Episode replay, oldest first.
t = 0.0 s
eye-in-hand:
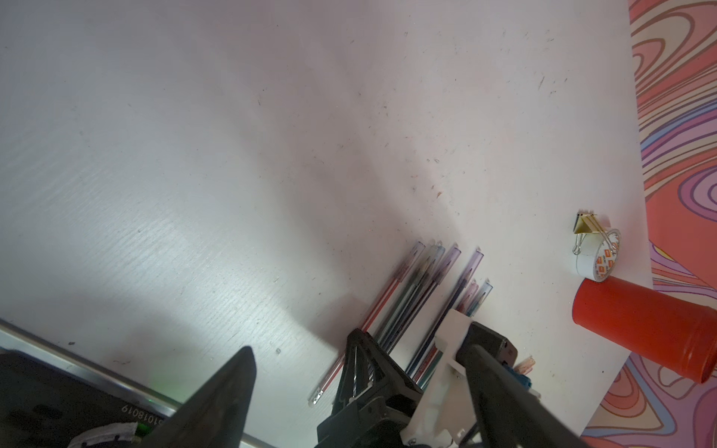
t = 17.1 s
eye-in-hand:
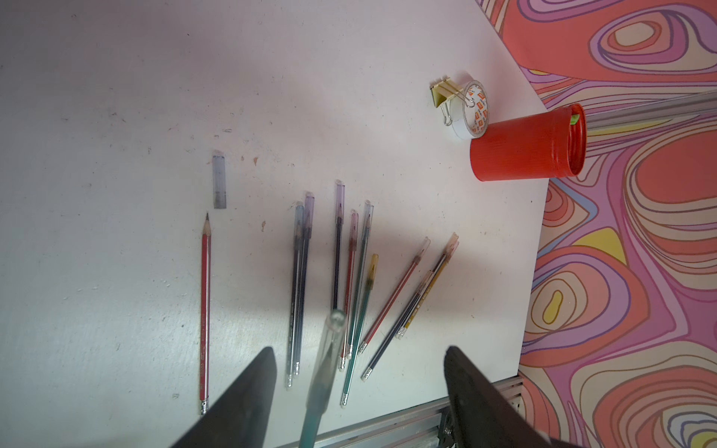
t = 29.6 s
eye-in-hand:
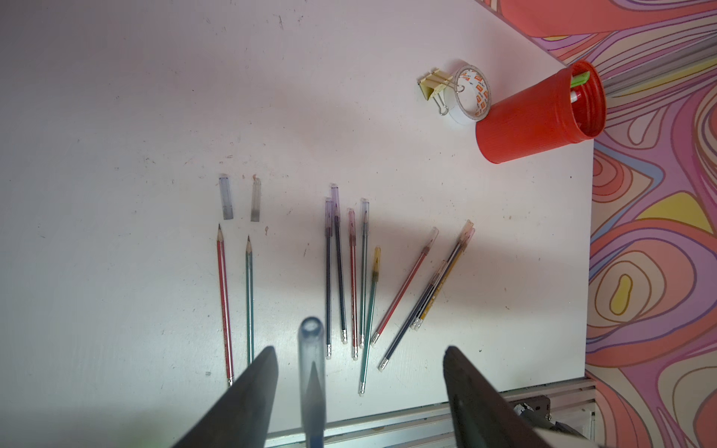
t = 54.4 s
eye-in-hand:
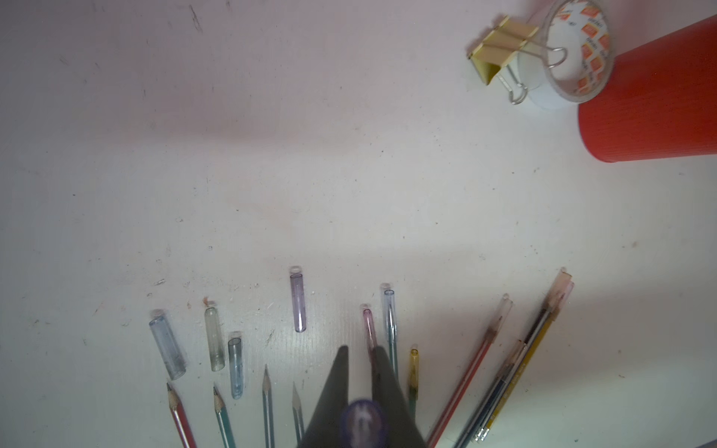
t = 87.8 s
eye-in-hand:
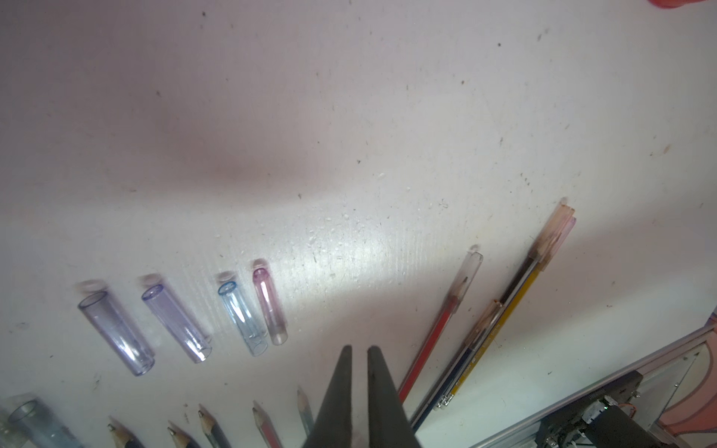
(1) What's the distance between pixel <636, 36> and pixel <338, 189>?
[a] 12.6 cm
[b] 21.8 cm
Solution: [b] 21.8 cm
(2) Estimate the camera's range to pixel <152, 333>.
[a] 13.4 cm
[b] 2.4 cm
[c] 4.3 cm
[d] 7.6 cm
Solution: [a] 13.4 cm
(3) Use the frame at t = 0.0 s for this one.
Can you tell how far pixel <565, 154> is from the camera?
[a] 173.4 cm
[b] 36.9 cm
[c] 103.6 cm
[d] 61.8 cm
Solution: [b] 36.9 cm
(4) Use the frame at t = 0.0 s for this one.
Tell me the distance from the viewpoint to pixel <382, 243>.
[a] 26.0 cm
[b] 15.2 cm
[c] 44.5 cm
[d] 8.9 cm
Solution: [a] 26.0 cm
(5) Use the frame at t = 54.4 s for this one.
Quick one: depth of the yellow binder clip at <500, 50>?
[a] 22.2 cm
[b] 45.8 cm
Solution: [a] 22.2 cm
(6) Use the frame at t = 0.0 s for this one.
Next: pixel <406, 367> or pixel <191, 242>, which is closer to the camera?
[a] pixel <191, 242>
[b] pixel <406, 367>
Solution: [a] pixel <191, 242>
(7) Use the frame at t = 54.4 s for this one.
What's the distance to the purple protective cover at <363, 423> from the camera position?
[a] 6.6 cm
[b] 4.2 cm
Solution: [a] 6.6 cm
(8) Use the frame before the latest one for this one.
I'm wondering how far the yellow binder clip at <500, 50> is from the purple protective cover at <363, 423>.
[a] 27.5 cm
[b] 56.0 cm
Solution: [a] 27.5 cm
